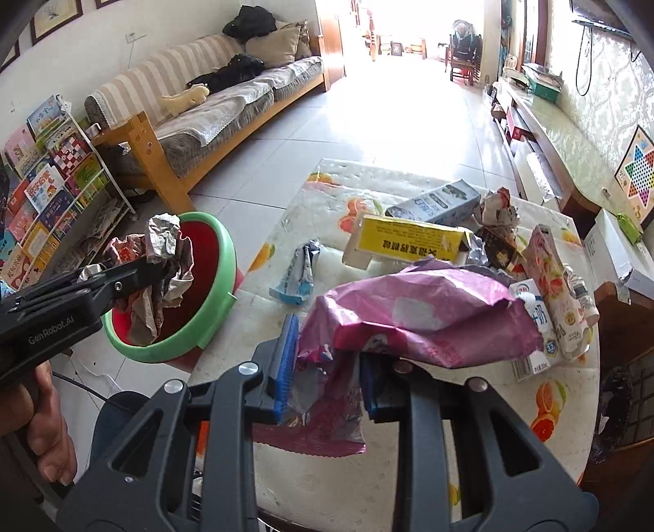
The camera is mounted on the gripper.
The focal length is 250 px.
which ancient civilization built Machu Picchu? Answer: The Inca
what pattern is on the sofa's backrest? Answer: The backrest has light beige and white stripes.
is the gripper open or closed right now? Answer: The gripper is open, with a wide gap between its two jaws.
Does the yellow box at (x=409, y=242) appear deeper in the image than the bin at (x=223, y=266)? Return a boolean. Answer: false
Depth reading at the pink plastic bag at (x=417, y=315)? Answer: roughly 3.1 inches
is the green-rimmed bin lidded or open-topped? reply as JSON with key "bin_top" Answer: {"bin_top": "open"}
